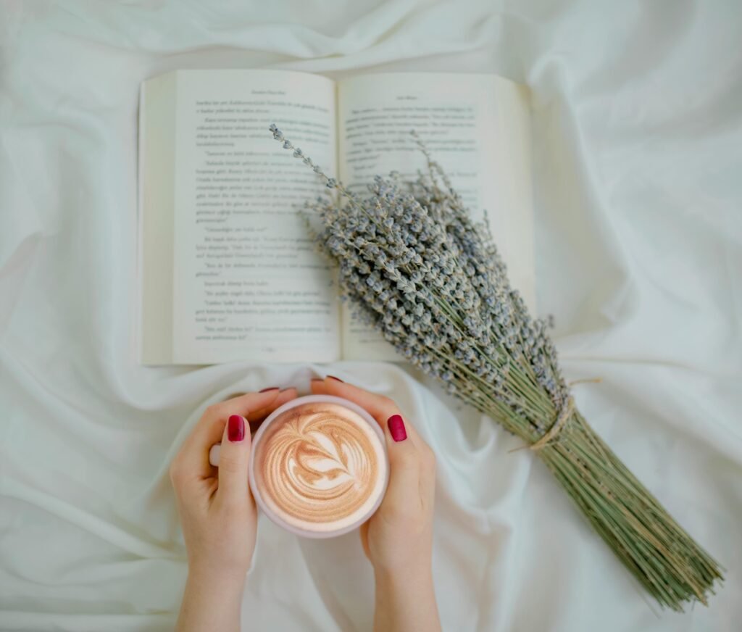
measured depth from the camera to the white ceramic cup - 49.9 cm
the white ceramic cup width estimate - 9.0 cm
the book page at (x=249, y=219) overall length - 21.8 cm
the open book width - 31.4 cm
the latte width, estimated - 8.7 cm
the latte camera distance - 50.5 cm
